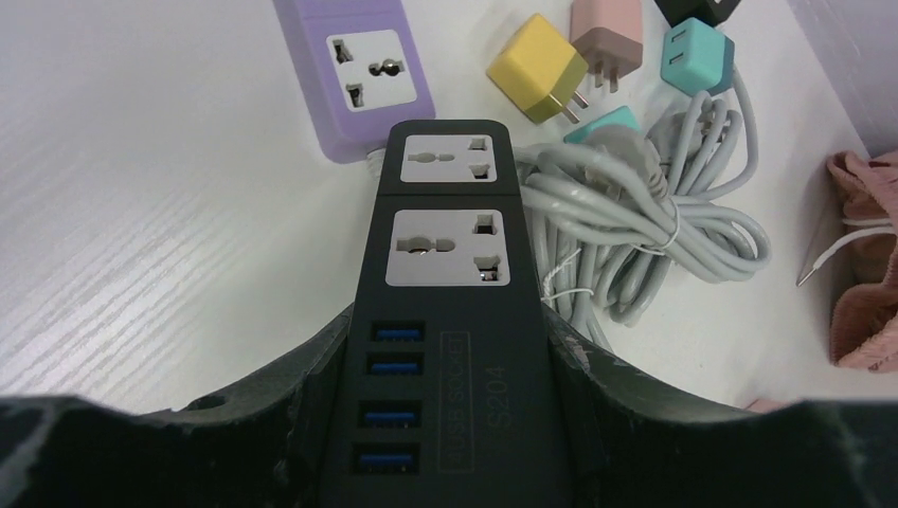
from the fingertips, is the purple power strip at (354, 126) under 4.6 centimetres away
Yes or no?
no
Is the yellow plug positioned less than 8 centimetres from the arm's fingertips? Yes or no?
no
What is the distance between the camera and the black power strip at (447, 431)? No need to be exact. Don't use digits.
ten centimetres
